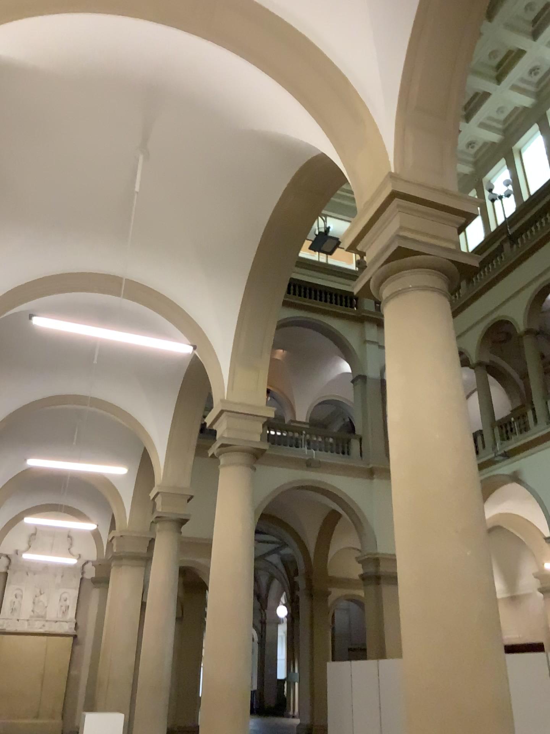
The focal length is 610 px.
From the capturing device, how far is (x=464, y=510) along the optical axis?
3.46 m

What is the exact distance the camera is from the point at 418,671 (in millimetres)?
3125

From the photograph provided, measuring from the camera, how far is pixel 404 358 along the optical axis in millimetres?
3959

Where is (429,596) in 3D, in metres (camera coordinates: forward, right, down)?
(3.26, 0.82, 1.23)

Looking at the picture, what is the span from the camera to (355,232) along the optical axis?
15.0 feet

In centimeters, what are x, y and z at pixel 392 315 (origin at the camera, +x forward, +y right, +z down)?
(419, 79, -34)

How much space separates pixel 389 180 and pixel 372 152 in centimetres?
31

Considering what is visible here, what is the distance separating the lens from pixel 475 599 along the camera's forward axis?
3.22 metres

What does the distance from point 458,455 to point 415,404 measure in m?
0.39

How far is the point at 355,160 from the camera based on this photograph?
15.0ft

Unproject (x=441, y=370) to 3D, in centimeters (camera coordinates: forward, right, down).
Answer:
(387, 104, 3)

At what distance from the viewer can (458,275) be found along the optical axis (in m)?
4.39

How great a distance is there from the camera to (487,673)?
9.98 feet

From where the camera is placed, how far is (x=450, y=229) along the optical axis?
173 inches
